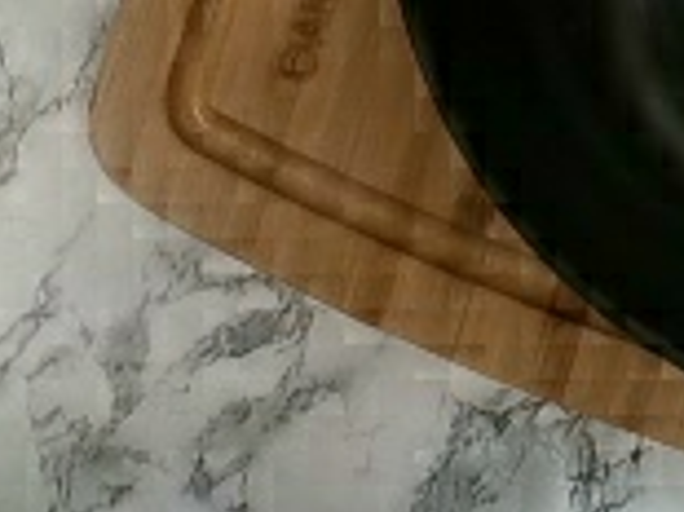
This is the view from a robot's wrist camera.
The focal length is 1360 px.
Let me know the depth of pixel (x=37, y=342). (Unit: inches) 11.8 in
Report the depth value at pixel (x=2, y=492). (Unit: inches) 11.8 in
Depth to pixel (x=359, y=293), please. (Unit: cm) 26.5 cm
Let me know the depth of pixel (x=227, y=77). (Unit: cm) 27.3 cm
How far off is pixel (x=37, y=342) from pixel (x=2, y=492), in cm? 3.3 cm
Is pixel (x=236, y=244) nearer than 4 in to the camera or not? No
